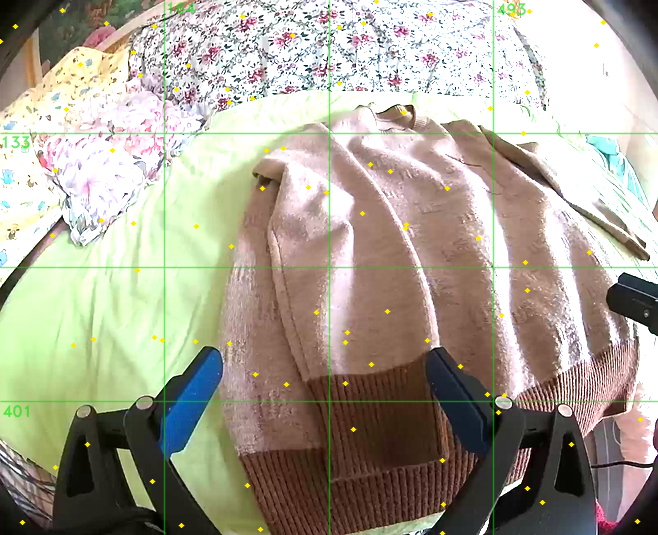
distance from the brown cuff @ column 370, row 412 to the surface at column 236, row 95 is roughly 681 mm
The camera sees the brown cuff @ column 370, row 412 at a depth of 135 mm.
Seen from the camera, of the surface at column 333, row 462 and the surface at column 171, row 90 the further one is the surface at column 171, row 90.
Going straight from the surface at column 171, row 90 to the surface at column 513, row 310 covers 804 mm.
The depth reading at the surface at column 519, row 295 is 186 mm.
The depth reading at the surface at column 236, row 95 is 487 mm.
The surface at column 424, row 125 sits 418 mm from the camera.
